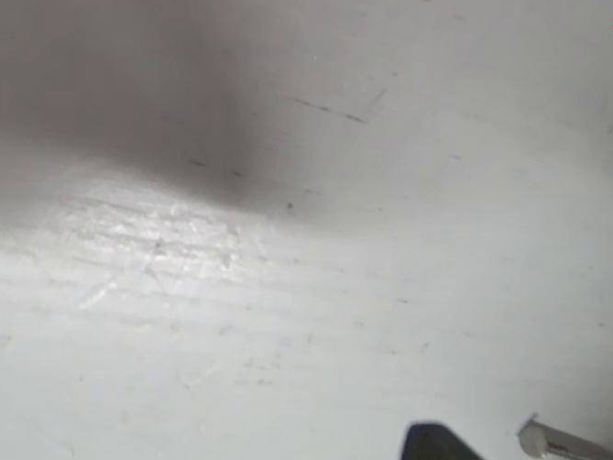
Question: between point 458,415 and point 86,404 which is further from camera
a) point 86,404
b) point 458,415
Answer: b) point 458,415

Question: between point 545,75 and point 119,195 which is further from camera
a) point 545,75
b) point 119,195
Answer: a) point 545,75

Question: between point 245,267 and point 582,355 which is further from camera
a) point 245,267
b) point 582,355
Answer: b) point 582,355

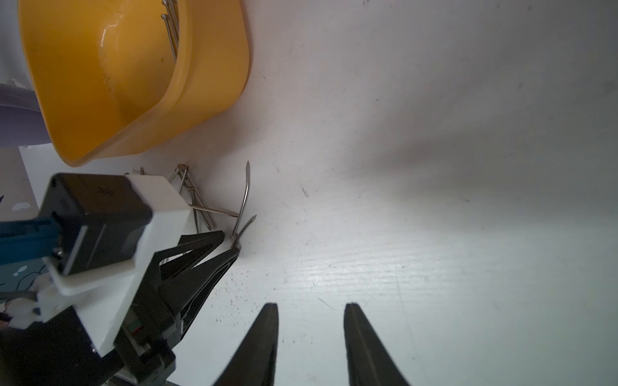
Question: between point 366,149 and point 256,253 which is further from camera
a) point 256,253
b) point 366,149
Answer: a) point 256,253

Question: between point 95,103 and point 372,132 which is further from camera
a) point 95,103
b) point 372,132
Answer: a) point 95,103

